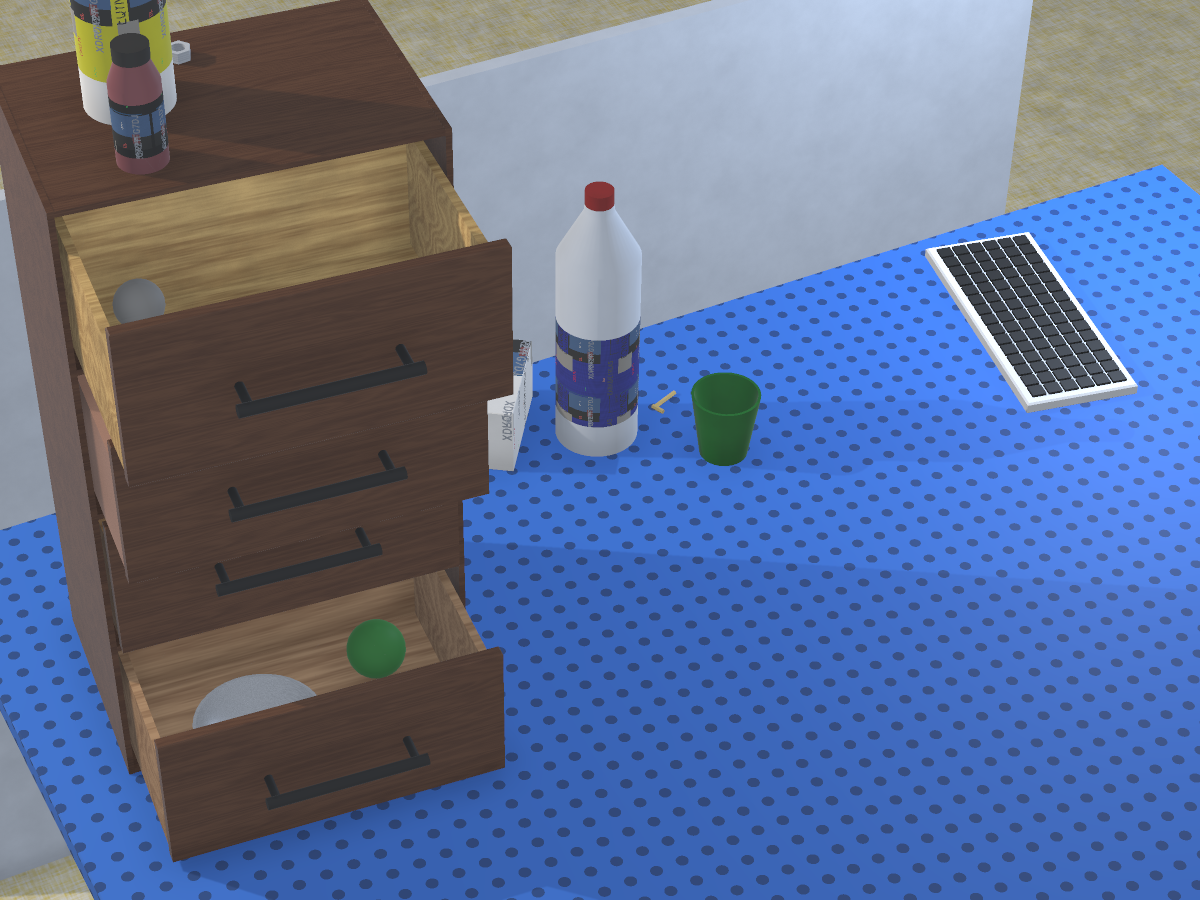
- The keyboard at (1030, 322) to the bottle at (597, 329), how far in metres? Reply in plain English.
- ~0.56 m
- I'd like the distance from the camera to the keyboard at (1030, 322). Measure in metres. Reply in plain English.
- It's 2.98 m away.
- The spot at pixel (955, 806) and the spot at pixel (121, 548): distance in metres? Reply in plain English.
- I get 0.80 m.
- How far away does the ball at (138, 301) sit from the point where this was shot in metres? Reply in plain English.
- Close to 2.16 m.
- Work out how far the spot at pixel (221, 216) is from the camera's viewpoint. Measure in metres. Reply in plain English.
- It's 2.20 m away.
